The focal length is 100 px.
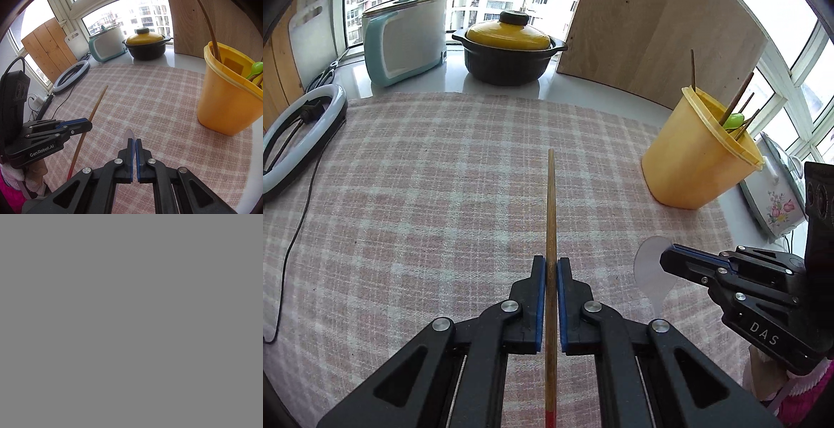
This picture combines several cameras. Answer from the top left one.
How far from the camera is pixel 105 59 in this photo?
1.398 feet

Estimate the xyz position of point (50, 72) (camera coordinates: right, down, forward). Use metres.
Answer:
(-0.510, -0.259, 0.434)

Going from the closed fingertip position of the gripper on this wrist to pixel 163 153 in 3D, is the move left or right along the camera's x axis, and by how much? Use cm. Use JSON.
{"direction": "right", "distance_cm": 5.7}

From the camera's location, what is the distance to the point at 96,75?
1.272 ft

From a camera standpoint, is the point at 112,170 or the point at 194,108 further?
the point at 194,108

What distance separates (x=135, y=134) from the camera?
20.9cm

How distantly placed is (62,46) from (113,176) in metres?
0.76

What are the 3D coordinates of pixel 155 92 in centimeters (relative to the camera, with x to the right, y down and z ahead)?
(6.1, -5.7, 25.3)

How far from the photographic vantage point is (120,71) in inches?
13.69

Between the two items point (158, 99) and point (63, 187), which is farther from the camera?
point (158, 99)

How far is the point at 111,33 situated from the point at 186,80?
370 mm

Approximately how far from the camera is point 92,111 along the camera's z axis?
0.888 feet

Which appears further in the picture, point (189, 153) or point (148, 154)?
point (189, 153)

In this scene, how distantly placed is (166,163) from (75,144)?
228 mm

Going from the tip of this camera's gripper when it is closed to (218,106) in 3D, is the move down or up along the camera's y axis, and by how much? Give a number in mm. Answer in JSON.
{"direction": "up", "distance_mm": 48}

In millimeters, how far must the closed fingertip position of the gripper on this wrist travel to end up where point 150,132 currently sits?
82

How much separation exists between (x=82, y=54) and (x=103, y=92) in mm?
557

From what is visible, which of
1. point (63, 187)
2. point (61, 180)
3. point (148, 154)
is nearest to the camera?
point (63, 187)

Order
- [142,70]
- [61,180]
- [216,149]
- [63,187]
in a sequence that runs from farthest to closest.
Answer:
[142,70] > [61,180] > [216,149] > [63,187]

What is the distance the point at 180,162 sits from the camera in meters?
0.15

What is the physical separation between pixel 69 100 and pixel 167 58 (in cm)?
42.1

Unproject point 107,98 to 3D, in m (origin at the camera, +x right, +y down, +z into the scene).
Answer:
(-0.073, -0.047, 0.289)

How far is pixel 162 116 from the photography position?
214 millimetres

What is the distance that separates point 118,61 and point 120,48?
0.09 metres

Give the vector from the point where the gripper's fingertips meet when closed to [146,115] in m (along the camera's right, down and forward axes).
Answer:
(0.030, -0.033, 0.096)

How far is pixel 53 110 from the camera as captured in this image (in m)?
0.36

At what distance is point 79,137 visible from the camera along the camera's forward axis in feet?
0.80
